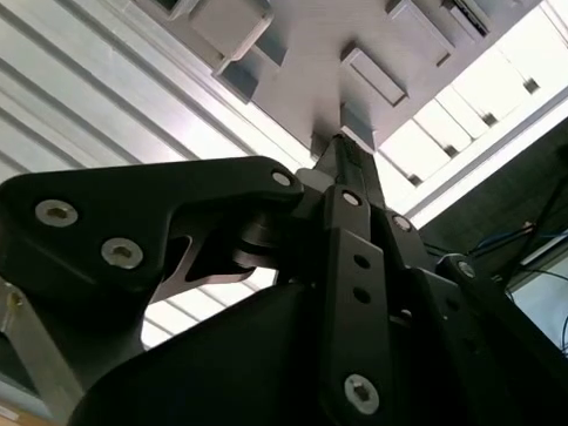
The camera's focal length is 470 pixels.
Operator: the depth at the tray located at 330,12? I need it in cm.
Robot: 32.4cm
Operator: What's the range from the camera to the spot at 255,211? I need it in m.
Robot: 0.110m
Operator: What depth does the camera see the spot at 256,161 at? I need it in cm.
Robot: 11.9cm
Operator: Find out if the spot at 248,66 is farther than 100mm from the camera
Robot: yes
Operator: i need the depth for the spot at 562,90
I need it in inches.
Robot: 13.6in
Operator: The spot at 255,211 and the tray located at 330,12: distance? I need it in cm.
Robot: 26.0cm
